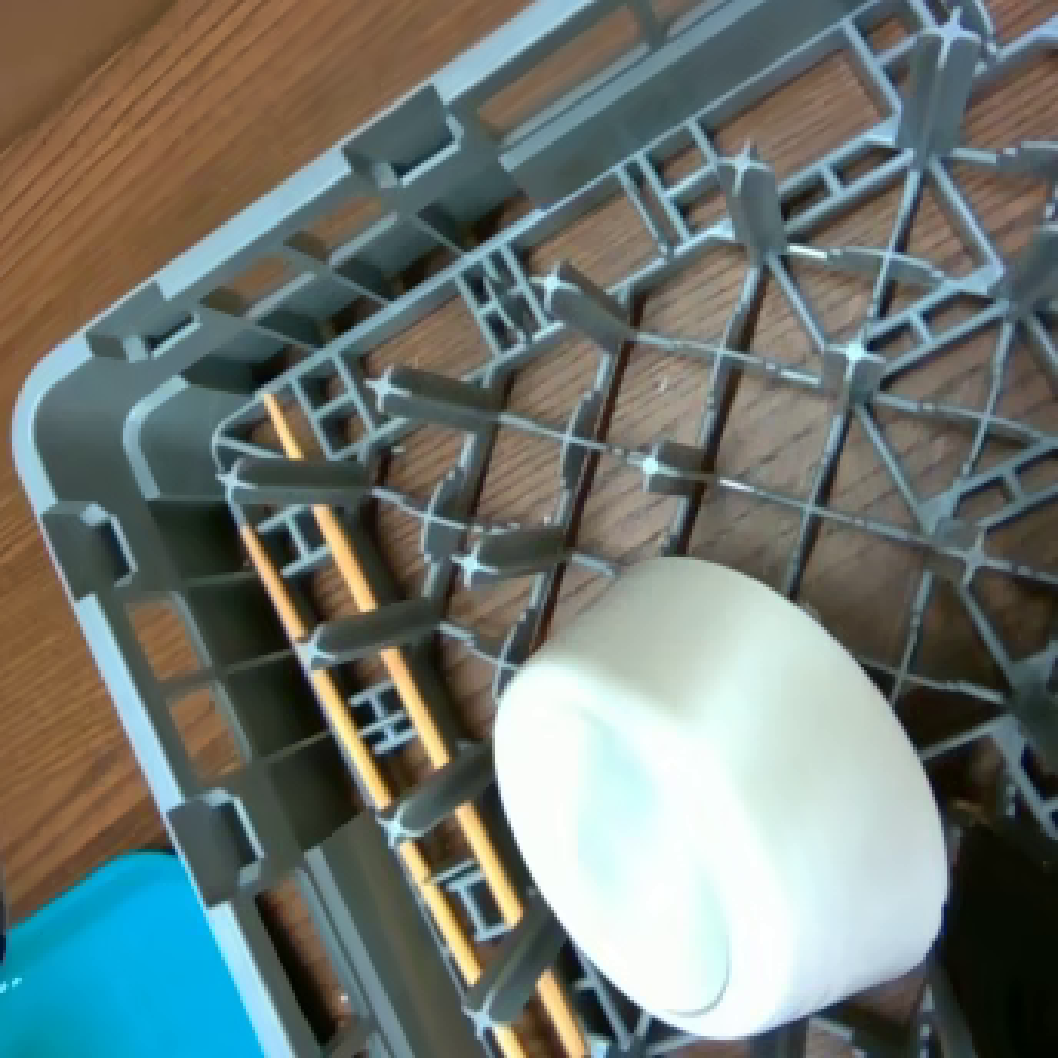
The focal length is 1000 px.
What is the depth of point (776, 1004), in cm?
21.4
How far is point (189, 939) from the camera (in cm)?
39.1
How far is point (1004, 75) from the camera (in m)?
0.288
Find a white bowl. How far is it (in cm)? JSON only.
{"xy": [715, 791], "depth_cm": 20.4}
